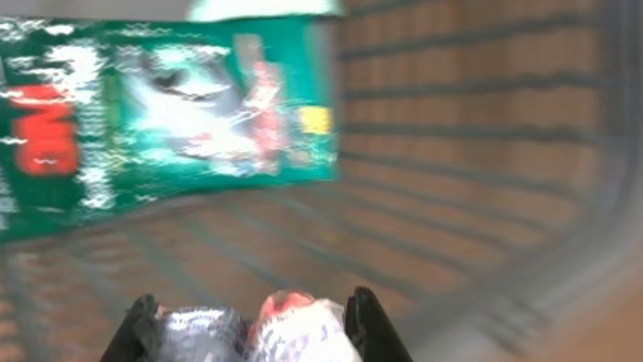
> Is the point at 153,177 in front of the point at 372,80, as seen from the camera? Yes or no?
Yes
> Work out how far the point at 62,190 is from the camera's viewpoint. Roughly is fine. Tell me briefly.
Close to 296 millimetres.
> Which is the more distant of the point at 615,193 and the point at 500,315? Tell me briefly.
The point at 615,193 is farther.
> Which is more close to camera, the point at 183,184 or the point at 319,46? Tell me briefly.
Looks like the point at 183,184.
